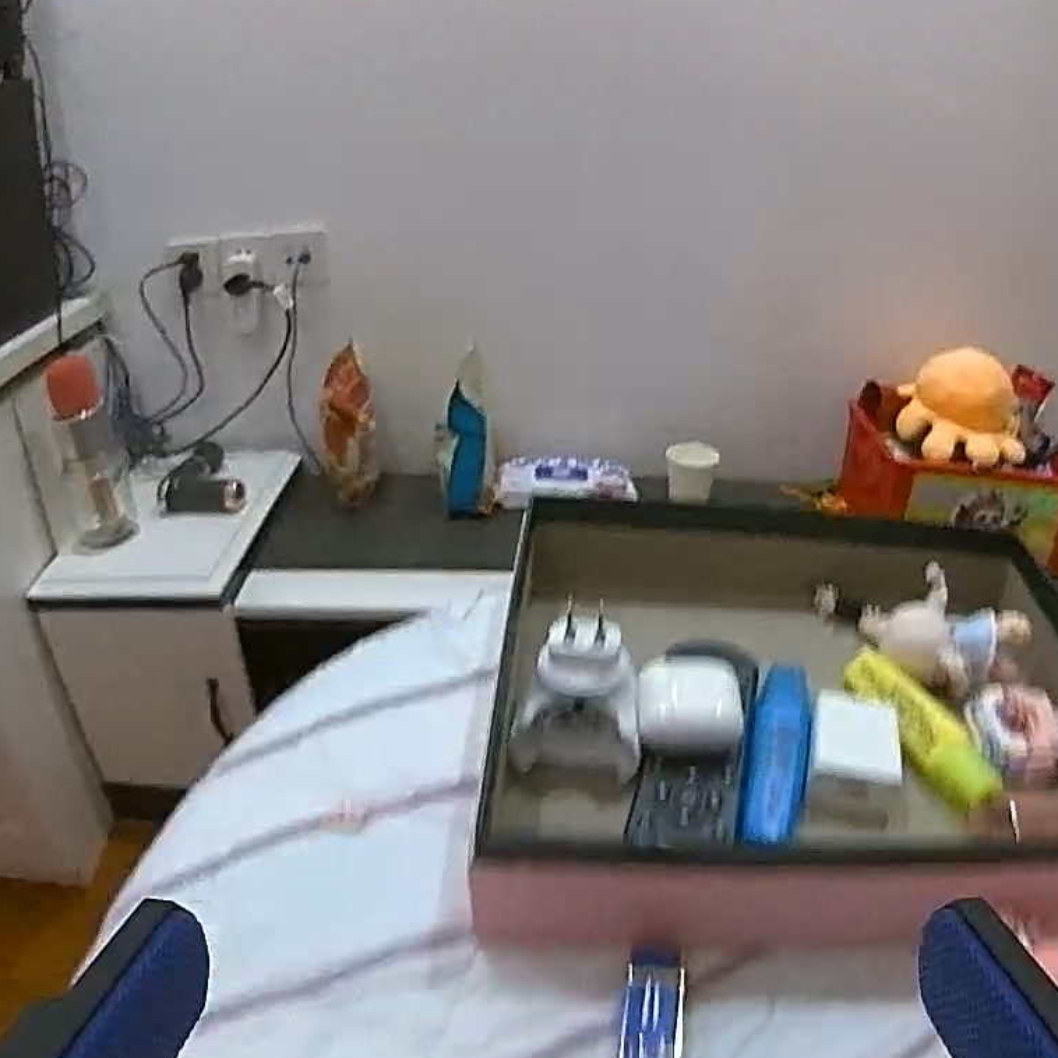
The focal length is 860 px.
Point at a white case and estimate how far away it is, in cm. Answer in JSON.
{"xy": [693, 704], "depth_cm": 34.3}
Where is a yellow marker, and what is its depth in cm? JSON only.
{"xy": [927, 734], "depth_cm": 35.8}
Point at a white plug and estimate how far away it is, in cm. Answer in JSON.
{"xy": [574, 704], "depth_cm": 34.4}
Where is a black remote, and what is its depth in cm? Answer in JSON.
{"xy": [679, 808], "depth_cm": 33.0}
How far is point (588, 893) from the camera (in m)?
0.278
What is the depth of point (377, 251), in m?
1.092
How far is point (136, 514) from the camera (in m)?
1.097
